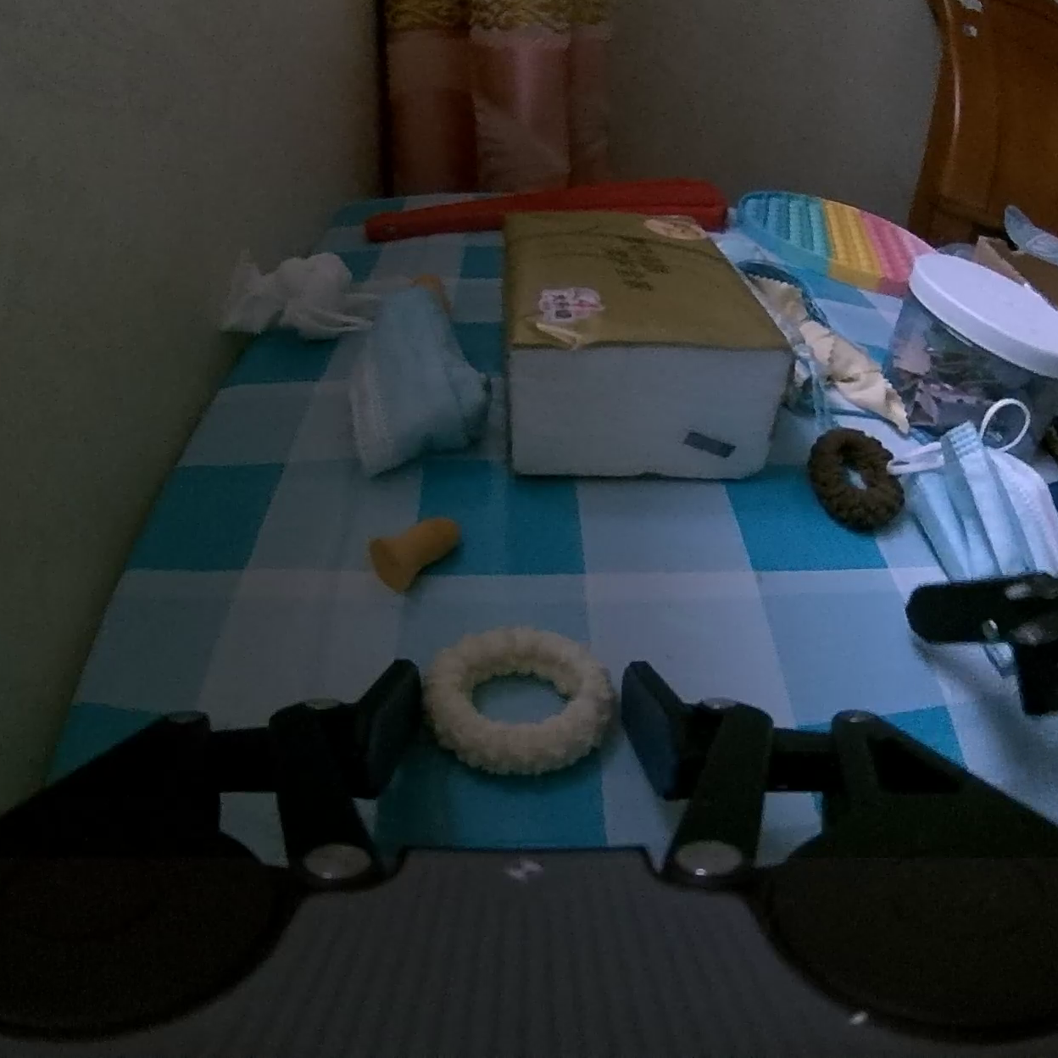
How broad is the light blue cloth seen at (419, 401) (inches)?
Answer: Looks like 1.7 inches.
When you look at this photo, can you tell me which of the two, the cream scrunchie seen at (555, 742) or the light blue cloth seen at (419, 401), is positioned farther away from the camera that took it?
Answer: The light blue cloth is deeper.
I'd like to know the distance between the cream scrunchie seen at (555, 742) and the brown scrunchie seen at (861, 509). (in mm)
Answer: Around 139 millimeters.
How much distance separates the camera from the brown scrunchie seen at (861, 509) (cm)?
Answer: That's 20.2 centimeters.
